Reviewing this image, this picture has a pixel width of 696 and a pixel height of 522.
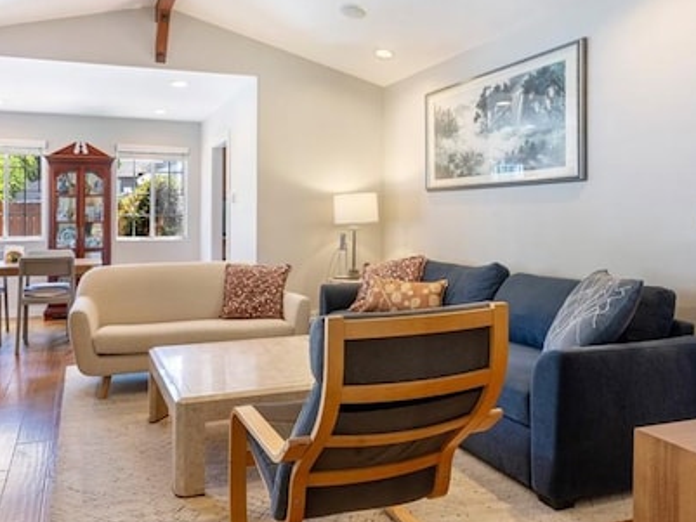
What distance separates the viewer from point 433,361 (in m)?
1.55

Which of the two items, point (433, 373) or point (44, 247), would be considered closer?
point (433, 373)

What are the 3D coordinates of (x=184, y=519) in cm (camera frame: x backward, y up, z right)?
(-207, -96, -61)

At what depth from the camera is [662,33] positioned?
2.92m

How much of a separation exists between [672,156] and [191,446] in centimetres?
261

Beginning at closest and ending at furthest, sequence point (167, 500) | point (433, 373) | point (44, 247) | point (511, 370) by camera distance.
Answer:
point (433, 373)
point (167, 500)
point (511, 370)
point (44, 247)

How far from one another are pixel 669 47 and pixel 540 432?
1988 mm

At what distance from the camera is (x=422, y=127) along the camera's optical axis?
4656mm

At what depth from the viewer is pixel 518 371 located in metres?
2.64

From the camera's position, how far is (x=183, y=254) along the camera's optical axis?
6971mm

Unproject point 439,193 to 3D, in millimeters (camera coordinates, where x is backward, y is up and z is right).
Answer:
(-4497, 541, 701)

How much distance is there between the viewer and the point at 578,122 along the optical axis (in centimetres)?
333

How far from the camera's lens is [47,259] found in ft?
14.9

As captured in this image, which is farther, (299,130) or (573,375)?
(299,130)

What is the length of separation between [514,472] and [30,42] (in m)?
4.22

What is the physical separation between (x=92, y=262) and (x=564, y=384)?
177 inches

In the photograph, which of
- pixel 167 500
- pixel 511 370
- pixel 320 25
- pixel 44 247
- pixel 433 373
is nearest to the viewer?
pixel 433 373

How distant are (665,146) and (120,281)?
130 inches

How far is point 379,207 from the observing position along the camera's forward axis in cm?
523

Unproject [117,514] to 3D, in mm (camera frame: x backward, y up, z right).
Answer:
(-2059, -950, -872)

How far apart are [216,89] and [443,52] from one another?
2144mm

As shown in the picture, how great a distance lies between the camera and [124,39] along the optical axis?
4.17m

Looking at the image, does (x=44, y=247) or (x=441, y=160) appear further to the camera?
(x=44, y=247)
